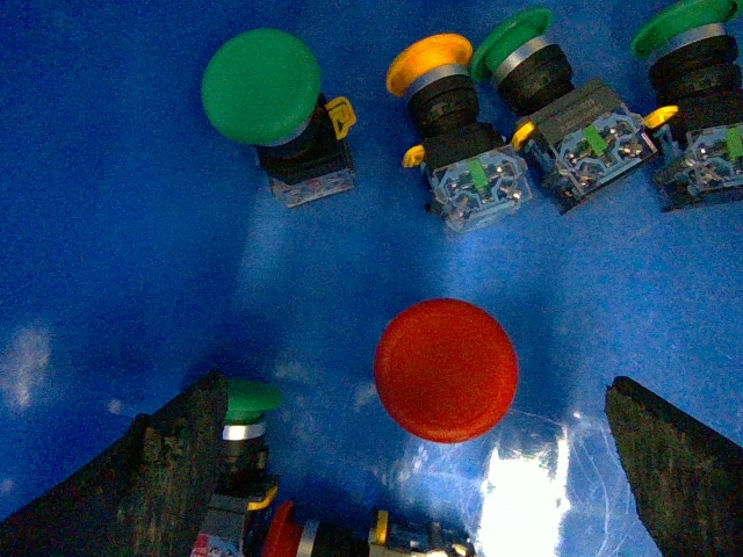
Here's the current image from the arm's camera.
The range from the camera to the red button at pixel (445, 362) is 12.2 cm.
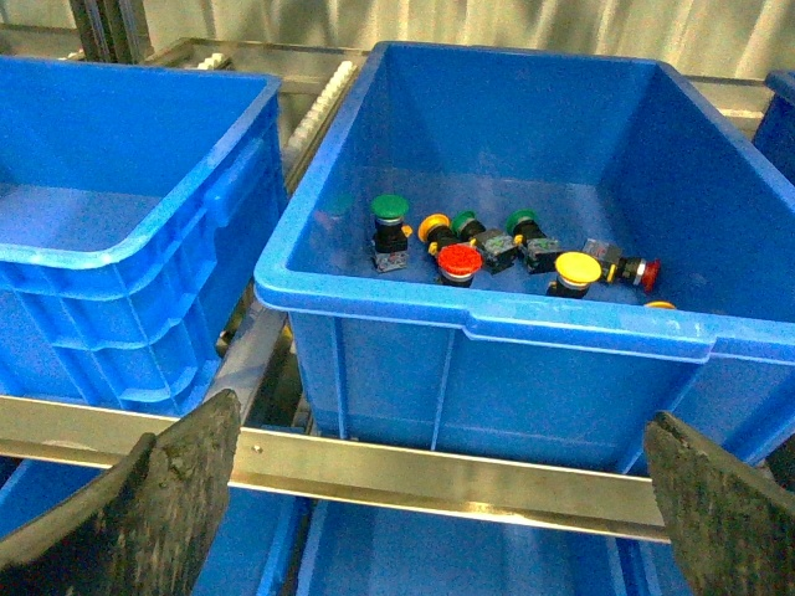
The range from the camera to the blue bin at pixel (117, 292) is 29.7 cm.
